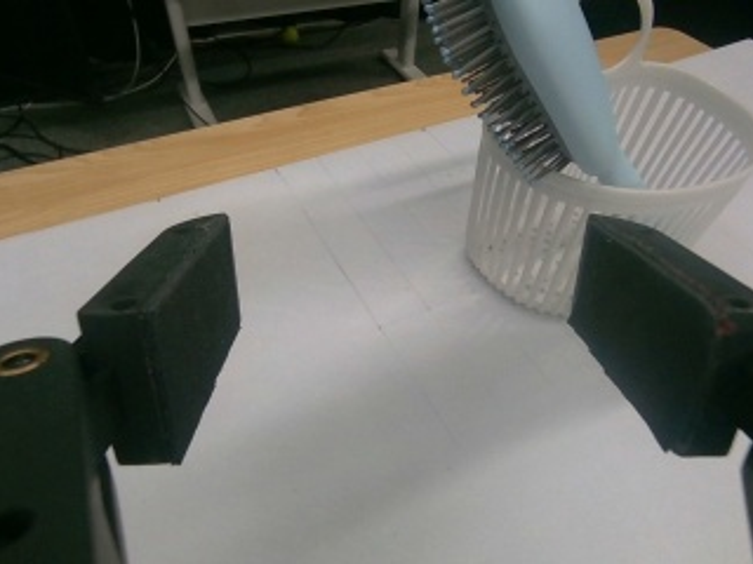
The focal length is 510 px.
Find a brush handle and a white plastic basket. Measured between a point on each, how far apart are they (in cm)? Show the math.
Brush handle: at (544, 29), depth: about 15.4 cm
White plastic basket: at (690, 135), depth: about 28.2 cm
Offset across the image: about 12.3 cm
Depth offset = 28.2 - 15.4 = 12.8 cm
Distance = sqrt(offset across the image^2 + depth offset^2) = sqrt(12.3^2 + 12.8^2) = 17.8 cm
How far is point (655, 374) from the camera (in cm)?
8.7
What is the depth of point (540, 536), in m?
0.205
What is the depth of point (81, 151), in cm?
139.4
